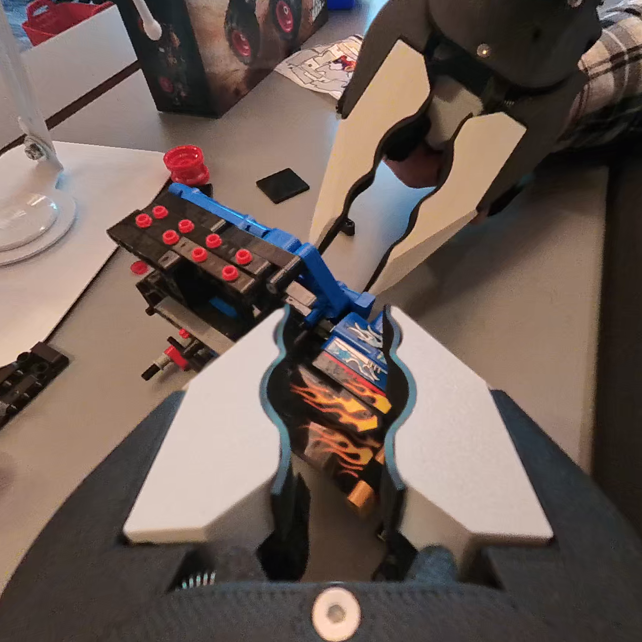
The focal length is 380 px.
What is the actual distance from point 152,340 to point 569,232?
0.949 ft

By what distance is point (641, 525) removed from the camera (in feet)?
0.454

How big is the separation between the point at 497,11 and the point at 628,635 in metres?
0.213

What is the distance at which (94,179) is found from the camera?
0.340 m

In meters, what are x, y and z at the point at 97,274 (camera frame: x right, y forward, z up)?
(-0.153, 0.276, 0.029)

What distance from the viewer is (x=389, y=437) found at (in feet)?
0.256

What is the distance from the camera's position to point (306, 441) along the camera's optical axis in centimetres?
13.5

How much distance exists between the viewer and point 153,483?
0.228 ft

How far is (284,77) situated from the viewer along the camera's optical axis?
1.445ft

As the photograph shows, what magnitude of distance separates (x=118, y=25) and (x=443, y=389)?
2.292 feet

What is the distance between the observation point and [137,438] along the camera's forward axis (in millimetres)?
80

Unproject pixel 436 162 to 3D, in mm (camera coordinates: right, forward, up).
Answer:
(68, 225, 89)

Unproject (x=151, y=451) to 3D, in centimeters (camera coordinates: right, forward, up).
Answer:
(-3.4, 7.7, -2.7)

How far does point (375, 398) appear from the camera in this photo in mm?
135

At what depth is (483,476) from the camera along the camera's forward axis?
6.8 cm
